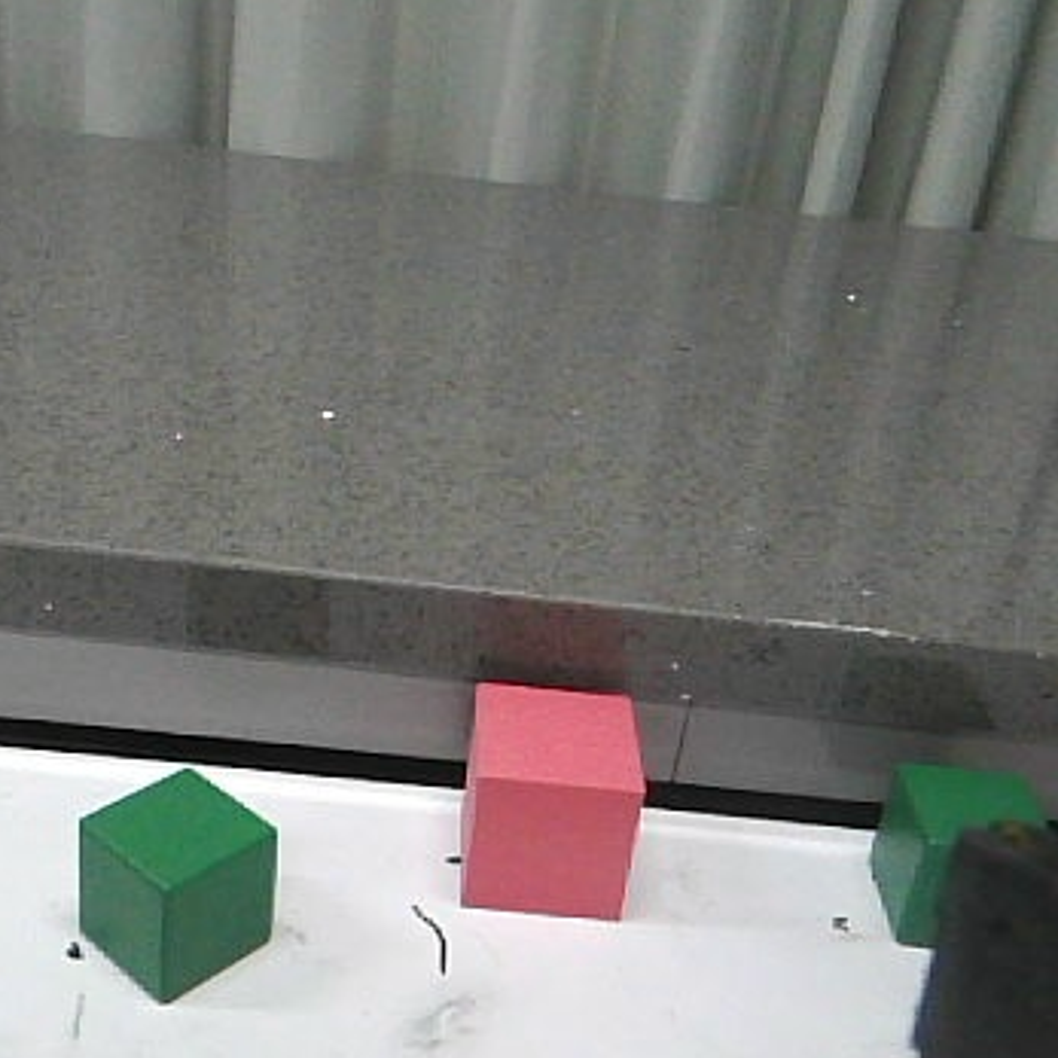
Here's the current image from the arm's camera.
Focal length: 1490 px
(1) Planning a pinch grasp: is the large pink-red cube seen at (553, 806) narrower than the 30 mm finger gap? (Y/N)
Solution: N
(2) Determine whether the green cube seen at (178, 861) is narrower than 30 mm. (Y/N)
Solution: N
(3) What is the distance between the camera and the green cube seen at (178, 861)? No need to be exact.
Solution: 480 mm
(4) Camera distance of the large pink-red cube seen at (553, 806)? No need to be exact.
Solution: 522 mm
